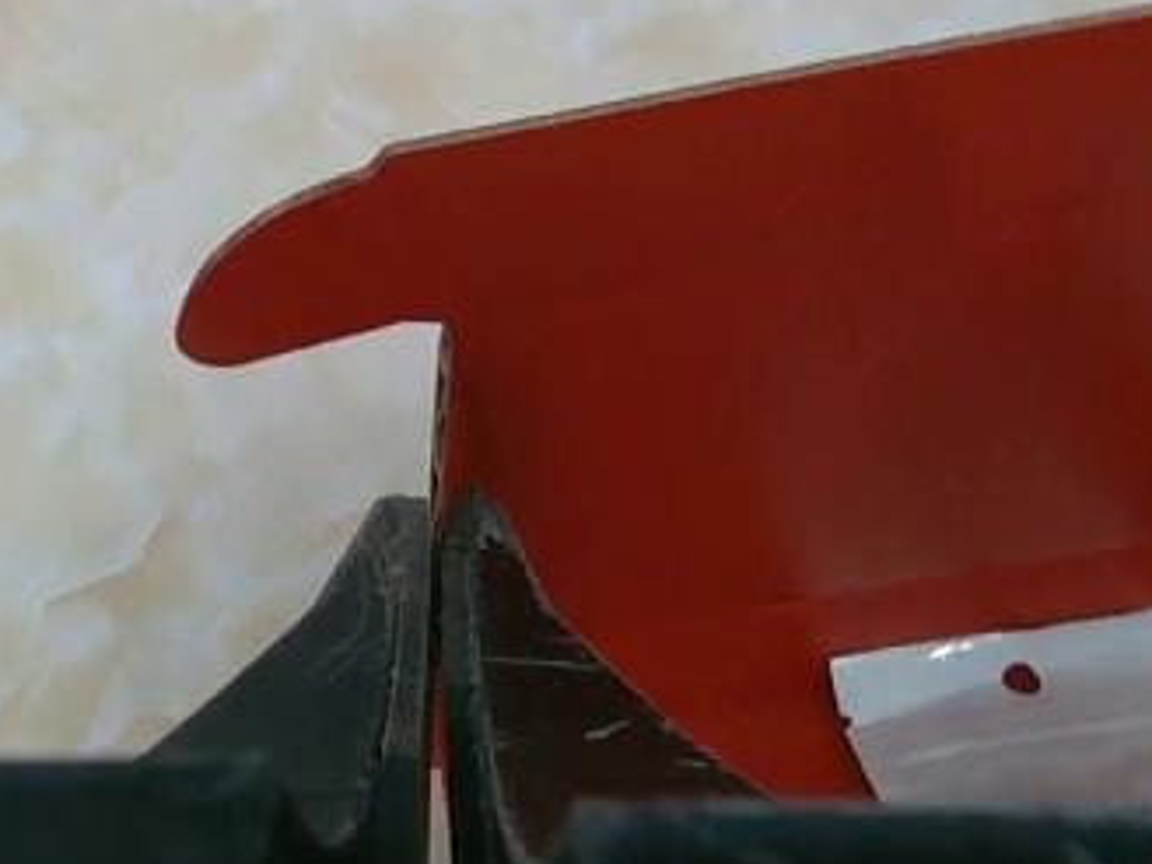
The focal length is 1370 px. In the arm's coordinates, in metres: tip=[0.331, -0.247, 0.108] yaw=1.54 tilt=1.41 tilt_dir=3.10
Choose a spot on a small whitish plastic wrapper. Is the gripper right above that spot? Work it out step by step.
Small whitish plastic wrapper: at (1087, 711)
Going straight down, the gripper lands at: (439, 531)
Offset right in the image ≈ 0.103 m
Offset up in the image ≈ 0.001 m
Image right, in the arm's axes = (cos(yaw), sin(yaw)) = (cos(1.54), sin(1.54)) = (0.031, 1.000)
Image up, in the arm's axes = (-sin(yaw), cos(yaw)) = (-1.000, 0.031)
Move = offset right × image right + offset up × image up = 0.103 × (0.031, 1.000) + 0.001 × (-1.000, 0.031) = (0.002, 0.103) m
Goal = tip + move = (0.331, -0.247) + (0.002, 0.103) = (0.333, -0.144) m
Length of the move = √(0.002² + 0.103²) = 0.103 m
Lined up (within 0.02 m)? 0.103 ≥ 0.02, so no
